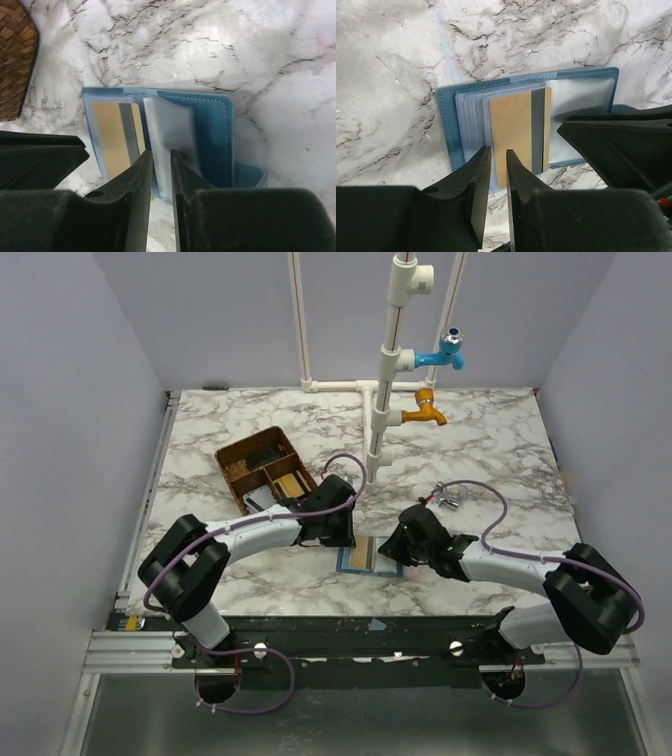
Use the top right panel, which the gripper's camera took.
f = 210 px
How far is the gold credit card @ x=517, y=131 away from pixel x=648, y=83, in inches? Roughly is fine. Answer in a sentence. Pixel x=648, y=83 lies at a distance from the gold credit card @ x=517, y=131 of about 7 inches.
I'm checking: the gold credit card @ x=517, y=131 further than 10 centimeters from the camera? Yes.
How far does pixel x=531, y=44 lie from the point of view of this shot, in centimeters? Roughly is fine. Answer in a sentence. The camera is separated from pixel x=531, y=44 by 16 centimeters.
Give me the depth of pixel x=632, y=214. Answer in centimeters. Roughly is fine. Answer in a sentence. The camera is separated from pixel x=632, y=214 by 3 centimeters.
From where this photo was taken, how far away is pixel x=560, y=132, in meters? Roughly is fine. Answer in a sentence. From where the picture was taken, pixel x=560, y=132 is about 0.18 meters away.
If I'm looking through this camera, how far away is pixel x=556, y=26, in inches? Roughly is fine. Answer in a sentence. Measured from the camera, pixel x=556, y=26 is 7 inches away.
